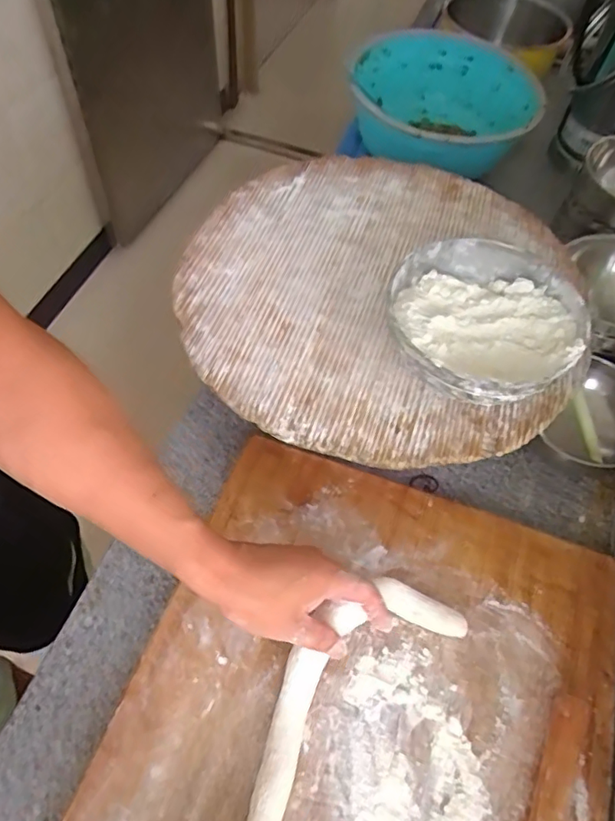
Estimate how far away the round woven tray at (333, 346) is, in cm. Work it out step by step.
Edges: (171, 283), (578, 280)
Physical size ~ 42.8 cm
Size in the image = sqrt((578 - 171)**2 + (283 - 280)**2) = 407 px
Focal length ~ 560 px
Depth = focal length * physical size / size in the image = 560 * 42.8 / 407 = 58.9 cm
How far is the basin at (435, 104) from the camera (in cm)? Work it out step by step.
Edges: (354, 104), (545, 104)
Physical size ~ 30.2 cm
Size in the image = 545 - 354 = 191 px
Depth = focal length * physical size / size in the image = 560 * 30.2 / 191 = 88.5 cm
